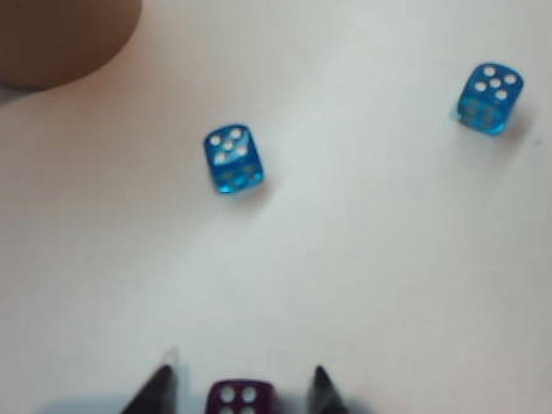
Q: Which direction, left or right in the image, do you nudge the blue dice at [493, 87] to move it nearer the tiny purple die at [242, 404]?
A: Left
Q: Going by the picture, should the blue dice at [493, 87] be shifted right or left to make it less off-centre?
A: Left
Q: Suppose the image is mirrored top-to-bottom; is the tiny purple die at [242, 404] then positioned higher in it than the blue dice at [493, 87]?
A: Yes
